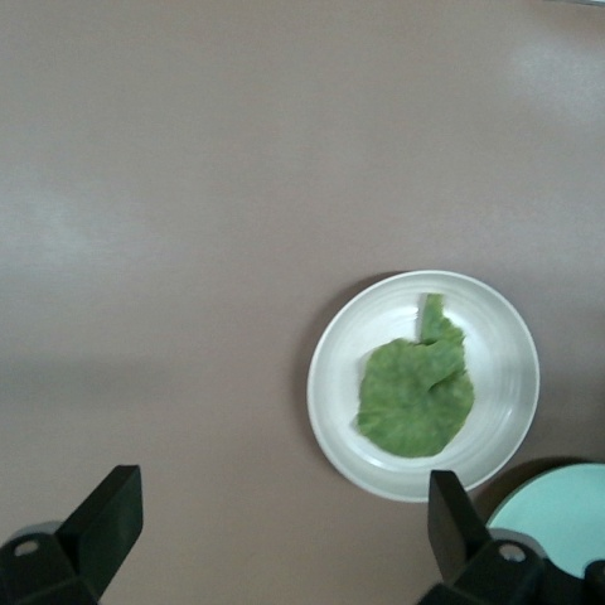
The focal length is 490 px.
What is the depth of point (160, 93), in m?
0.389
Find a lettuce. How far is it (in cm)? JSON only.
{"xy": [416, 392], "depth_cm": 41.6}
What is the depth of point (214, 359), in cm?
41.4
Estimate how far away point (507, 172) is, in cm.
42.2
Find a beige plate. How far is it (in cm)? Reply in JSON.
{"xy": [502, 342], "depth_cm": 42.1}
